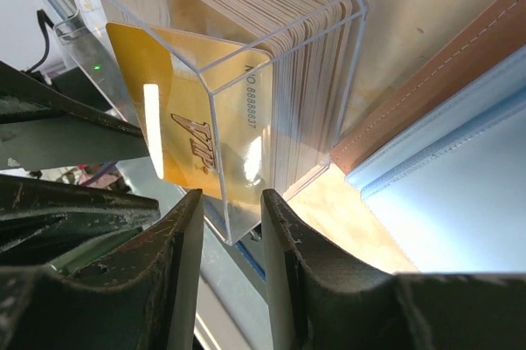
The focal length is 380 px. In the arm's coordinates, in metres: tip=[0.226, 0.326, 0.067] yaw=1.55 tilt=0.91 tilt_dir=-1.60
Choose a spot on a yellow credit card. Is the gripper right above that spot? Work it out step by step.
Yellow credit card: pixel (189, 140)
Going straight down, the gripper lands at: (232, 195)
Offset right in the picture ≈ -0.019 m
Offset up in the picture ≈ 0.019 m
Picture right, in the arm's axes = (cos(yaw), sin(yaw)) = (cos(1.55), sin(1.55)) = (0.021, 1.000)
Picture up, in the arm's axes = (-sin(yaw), cos(yaw)) = (-1.000, 0.021)
Move = offset right * picture right + offset up * picture up = -0.019 * (0.021, 1.000) + 0.019 * (-1.000, 0.021) = (-0.019, -0.019) m
New position = tip + move = (0.226, 0.326) + (-0.019, -0.019) = (0.207, 0.307) m
Length of the move = sqrt((-0.019)^2 + (-0.019)^2) = 0.027 m
Lined up (within 0.02 m)? 0.027 >= 0.02, so no
